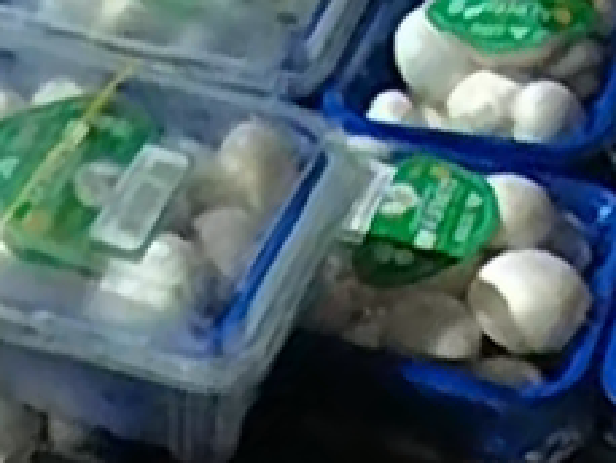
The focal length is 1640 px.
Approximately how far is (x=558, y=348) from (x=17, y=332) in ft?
0.67

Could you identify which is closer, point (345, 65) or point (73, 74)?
point (73, 74)

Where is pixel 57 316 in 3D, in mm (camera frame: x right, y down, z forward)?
(-75, 25, 499)

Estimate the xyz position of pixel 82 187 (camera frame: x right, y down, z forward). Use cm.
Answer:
(-7.1, -1.4, 52.8)

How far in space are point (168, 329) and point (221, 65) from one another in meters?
0.22

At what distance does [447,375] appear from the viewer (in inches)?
23.73

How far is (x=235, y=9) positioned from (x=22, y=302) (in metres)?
0.25

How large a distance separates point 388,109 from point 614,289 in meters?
0.14

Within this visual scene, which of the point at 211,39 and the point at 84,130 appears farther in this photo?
the point at 211,39

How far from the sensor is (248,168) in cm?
55.6

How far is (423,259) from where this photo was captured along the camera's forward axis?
24.14 inches

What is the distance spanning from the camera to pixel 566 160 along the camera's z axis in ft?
2.20

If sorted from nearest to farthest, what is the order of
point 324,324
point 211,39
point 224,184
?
point 224,184
point 324,324
point 211,39

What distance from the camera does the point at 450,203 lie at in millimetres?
623

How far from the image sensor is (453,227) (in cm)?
61.6

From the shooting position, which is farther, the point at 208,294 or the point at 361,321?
the point at 361,321

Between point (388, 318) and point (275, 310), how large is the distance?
0.337 ft

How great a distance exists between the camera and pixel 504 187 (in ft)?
2.08

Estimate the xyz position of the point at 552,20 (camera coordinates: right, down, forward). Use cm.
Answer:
(10.4, -8.9, 69.3)

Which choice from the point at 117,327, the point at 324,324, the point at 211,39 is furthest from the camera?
the point at 211,39

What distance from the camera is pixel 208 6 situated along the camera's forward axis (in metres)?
0.72

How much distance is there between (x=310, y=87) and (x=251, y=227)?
6.76 inches

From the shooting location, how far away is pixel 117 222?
52.6cm
